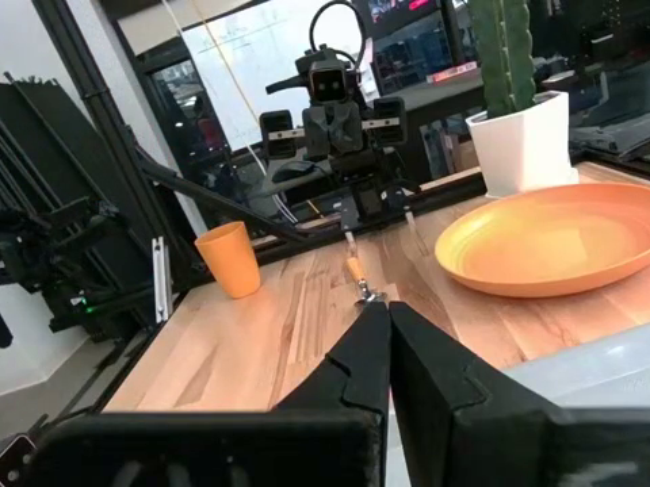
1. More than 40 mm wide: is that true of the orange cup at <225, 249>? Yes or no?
yes
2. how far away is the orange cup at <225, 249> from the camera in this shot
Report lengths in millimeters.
about 649 mm
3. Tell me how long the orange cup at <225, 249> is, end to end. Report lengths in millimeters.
about 117 mm
